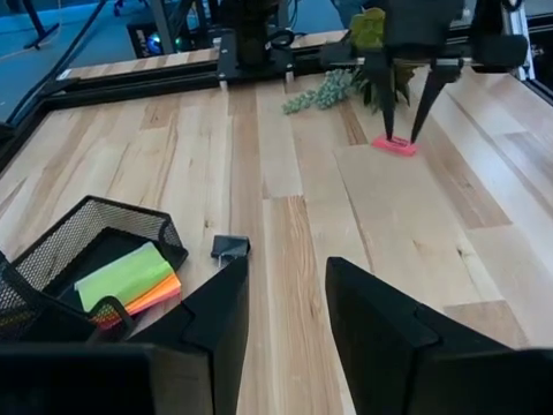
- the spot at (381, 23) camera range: 0.493 m
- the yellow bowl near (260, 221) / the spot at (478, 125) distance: Yellow bowl not found
